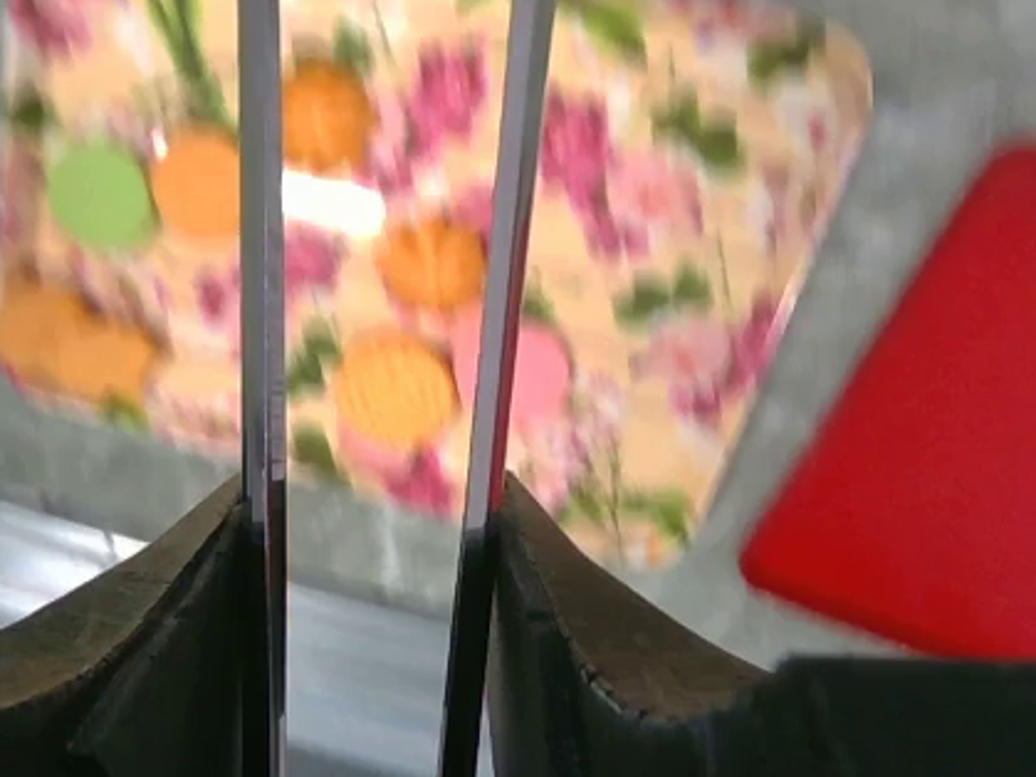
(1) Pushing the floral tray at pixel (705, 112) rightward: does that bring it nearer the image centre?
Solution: no
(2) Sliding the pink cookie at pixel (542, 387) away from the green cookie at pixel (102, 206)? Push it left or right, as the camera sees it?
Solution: right
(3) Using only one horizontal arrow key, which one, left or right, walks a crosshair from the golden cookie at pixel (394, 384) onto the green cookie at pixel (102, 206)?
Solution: left
